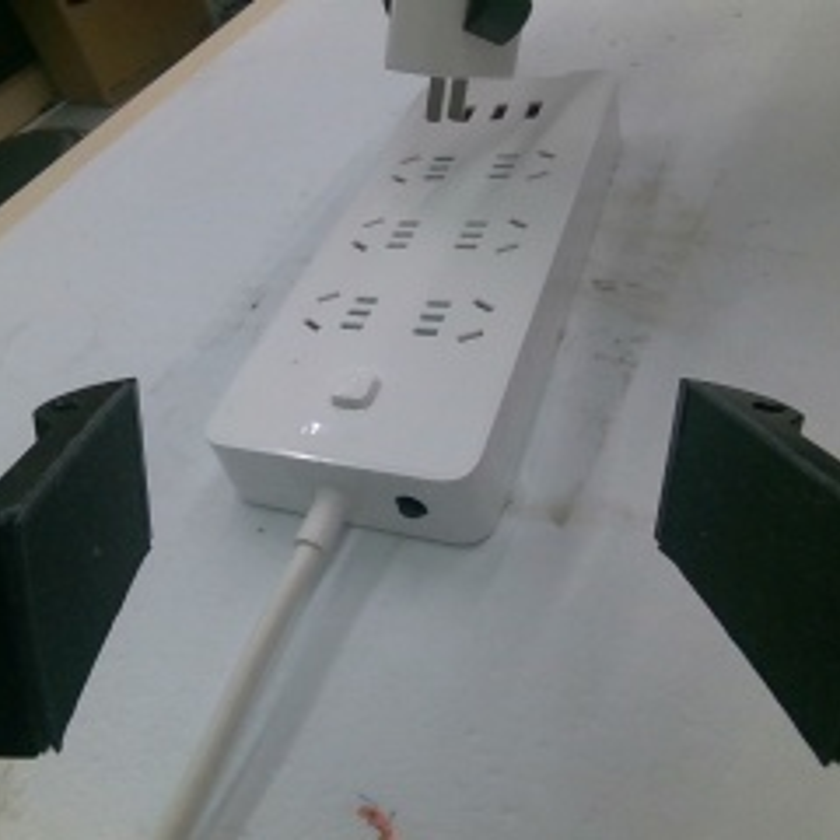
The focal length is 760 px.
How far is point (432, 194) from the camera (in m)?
0.281
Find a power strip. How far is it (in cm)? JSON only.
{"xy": [383, 393], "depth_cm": 21.6}
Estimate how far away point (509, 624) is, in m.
0.190
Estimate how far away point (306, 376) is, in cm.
23.1
